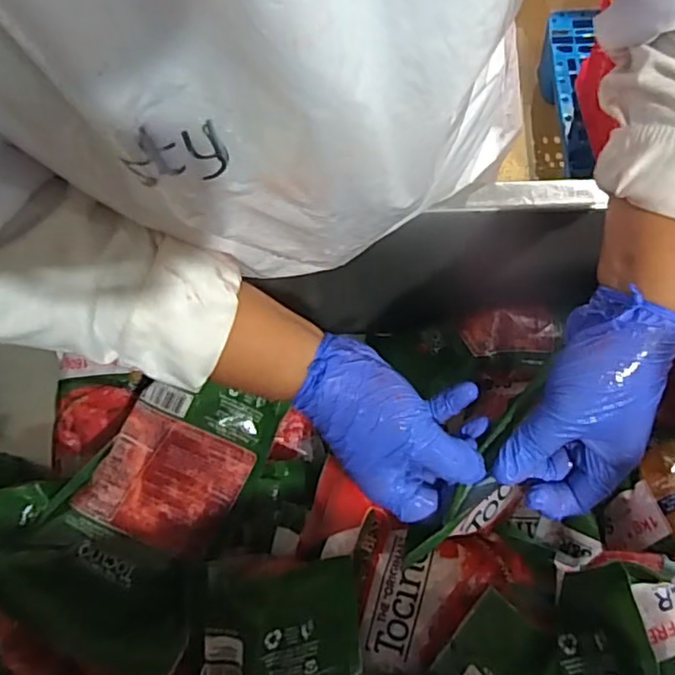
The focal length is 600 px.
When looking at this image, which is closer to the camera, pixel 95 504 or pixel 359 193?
pixel 359 193

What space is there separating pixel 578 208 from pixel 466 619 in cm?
32.0

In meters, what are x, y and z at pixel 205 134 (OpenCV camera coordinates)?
(-0.043, -0.069, 0.211)

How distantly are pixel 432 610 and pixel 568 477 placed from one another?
180mm

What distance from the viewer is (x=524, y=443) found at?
0.320 m

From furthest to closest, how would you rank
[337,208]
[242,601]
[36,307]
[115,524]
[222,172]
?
[115,524], [242,601], [36,307], [337,208], [222,172]

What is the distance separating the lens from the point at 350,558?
46.9 cm

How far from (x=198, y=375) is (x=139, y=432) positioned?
9.60 inches

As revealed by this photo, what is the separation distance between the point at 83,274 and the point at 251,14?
0.168 m

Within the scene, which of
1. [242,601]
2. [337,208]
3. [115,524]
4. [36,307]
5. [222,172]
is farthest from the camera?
[115,524]

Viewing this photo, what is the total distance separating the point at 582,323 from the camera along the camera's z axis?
1.040 ft

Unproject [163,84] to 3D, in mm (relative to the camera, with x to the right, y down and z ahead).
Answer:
(-49, -74, 183)

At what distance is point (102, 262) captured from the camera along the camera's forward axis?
0.285 meters

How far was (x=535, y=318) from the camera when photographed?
21.73 inches

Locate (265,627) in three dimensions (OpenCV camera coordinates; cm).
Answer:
(-4.8, 20.4, 44.0)

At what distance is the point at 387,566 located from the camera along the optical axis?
0.466m

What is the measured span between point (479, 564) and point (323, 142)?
1.191 feet

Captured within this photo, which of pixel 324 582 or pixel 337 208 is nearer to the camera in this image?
pixel 337 208

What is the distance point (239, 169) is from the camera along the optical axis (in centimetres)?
23.2

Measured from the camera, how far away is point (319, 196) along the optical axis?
24.8cm

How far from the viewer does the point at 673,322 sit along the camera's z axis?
284mm

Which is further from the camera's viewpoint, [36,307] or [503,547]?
[503,547]

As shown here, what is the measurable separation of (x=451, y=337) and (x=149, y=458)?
28.4 centimetres
